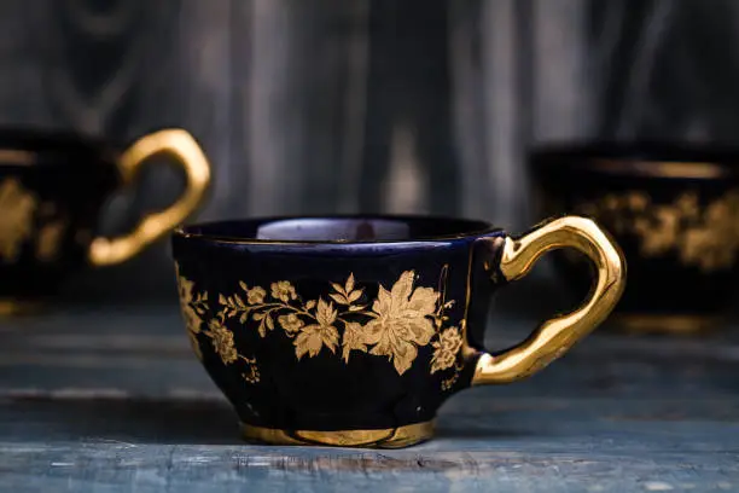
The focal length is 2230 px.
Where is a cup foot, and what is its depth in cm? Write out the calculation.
Position in the image: (343, 435)
Endpoints: (242, 435), (432, 435)
Apparent size = 432 - 242 = 190 px
Real size ≈ 4.7 cm
Depth = focal length × real size / apparent size = 2230 × 4.7 / 190 = 55.2 cm
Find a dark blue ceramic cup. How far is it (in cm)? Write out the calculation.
Position in the image: (368, 318)
Endpoints: (187, 332), (622, 289)
Apparent size = √((622 - 187)² + (332 - 289)²) = 437 px
Real size ≈ 10.6 cm
Depth = focal length × real size / apparent size = 2230 × 10.6 / 437 = 54.1 cm
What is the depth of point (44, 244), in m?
0.712
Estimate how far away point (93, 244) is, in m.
0.733
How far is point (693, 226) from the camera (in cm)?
69.4
